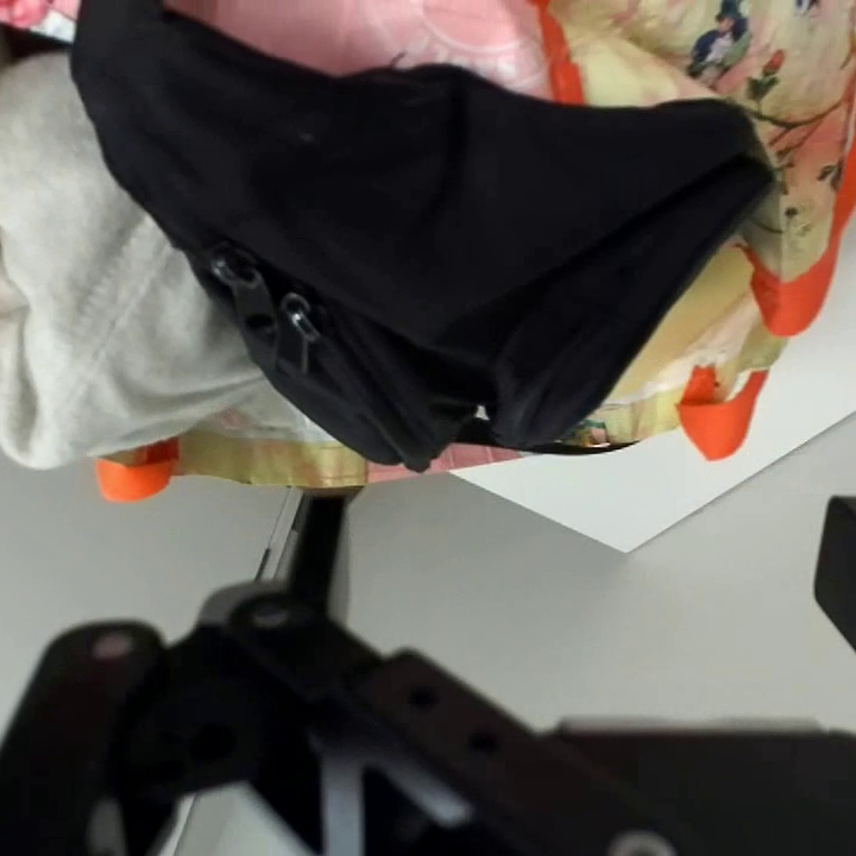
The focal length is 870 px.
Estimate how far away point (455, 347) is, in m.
0.243
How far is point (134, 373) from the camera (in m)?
0.286
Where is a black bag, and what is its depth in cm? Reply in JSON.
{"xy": [449, 233], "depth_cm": 22.7}
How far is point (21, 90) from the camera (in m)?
0.252
